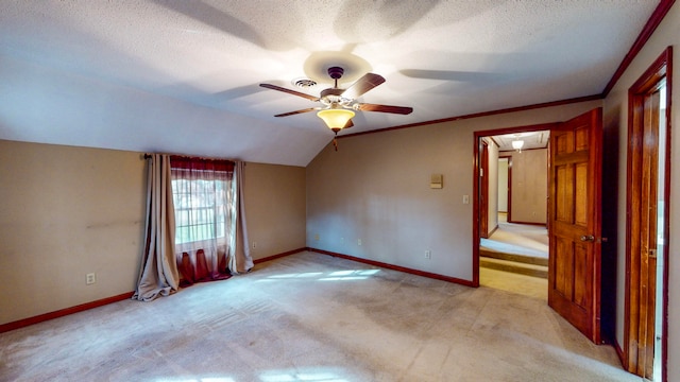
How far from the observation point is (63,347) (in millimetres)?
2369

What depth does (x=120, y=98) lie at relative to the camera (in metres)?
2.71

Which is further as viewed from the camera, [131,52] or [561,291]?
[561,291]

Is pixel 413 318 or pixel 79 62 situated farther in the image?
pixel 413 318

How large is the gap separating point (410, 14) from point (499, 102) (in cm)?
215

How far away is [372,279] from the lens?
4.03 meters

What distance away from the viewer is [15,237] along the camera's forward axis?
270 centimetres

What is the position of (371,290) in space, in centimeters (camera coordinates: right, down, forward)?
(41, 131, 363)

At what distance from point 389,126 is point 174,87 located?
2927mm

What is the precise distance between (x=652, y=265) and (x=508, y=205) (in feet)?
22.1

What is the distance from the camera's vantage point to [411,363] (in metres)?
2.14

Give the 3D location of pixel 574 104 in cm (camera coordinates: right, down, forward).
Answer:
(258, -95, 303)

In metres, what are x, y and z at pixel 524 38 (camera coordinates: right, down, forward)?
(1.20, -0.99, 1.79)

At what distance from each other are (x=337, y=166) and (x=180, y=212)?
2.70 m

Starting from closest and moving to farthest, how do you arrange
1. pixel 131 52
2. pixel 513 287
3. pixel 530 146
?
1. pixel 131 52
2. pixel 513 287
3. pixel 530 146

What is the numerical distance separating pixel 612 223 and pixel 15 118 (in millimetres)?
5533

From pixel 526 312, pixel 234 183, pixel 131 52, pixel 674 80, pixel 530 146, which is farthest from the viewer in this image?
pixel 530 146

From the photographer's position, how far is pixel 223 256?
4375mm

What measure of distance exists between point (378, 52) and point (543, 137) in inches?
244

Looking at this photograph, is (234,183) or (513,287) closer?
(513,287)

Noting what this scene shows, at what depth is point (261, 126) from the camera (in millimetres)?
4070

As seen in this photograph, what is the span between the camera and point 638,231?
1.98 m

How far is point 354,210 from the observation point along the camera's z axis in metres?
5.00
